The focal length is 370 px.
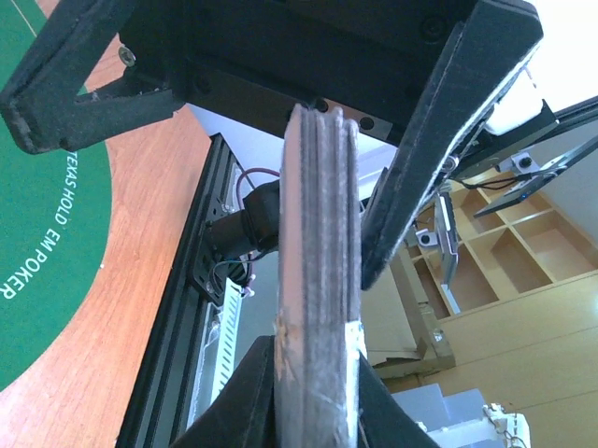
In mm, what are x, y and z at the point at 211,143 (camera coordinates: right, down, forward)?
(-171, -166, 743)

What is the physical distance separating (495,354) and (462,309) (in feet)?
2.392

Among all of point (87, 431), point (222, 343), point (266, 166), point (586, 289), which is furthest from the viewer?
point (586, 289)

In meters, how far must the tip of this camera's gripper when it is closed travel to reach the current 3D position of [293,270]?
0.053

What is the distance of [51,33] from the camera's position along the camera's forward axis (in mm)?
83

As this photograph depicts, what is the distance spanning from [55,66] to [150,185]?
399 millimetres

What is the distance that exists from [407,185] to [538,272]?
415.4cm

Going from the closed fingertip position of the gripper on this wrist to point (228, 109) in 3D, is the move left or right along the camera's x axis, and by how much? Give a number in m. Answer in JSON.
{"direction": "left", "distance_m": 0.029}

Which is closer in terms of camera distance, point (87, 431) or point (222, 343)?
point (87, 431)

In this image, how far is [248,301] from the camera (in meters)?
0.592

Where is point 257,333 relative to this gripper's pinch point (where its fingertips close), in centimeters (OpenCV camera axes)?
(-6.2, 13.7, 48.1)

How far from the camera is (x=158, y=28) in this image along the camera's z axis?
4.63 inches

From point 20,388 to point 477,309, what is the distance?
357.9 cm

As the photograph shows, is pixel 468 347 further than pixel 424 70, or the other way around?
pixel 468 347

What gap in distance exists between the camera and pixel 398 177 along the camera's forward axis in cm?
7.4

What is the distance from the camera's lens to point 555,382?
8.593 feet

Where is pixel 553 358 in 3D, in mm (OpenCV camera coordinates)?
(1936, 1006, 2716)

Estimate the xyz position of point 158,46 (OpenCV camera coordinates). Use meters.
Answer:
(-0.046, -0.061, 0.123)

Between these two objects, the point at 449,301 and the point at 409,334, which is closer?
the point at 409,334

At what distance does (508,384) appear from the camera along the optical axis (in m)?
2.749

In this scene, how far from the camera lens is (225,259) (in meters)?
0.532

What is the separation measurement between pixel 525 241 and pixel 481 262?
486 mm

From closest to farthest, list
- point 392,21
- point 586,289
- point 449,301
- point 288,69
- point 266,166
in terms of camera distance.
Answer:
point 392,21 → point 288,69 → point 266,166 → point 586,289 → point 449,301

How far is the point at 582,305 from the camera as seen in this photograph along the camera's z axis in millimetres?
2877

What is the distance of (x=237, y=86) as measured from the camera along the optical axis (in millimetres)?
140

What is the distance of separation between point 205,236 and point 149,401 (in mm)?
237

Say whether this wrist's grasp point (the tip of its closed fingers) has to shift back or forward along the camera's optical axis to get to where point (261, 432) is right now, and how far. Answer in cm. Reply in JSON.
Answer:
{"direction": "back", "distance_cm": 3.7}
